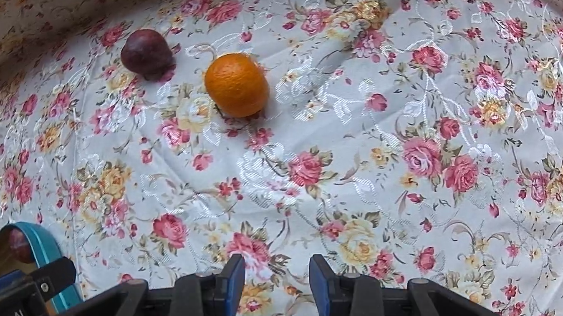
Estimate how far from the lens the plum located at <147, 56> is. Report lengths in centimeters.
20.3
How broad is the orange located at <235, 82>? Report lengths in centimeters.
3.4
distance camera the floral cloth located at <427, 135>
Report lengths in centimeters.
19.8
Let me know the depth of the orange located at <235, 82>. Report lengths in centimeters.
17.6
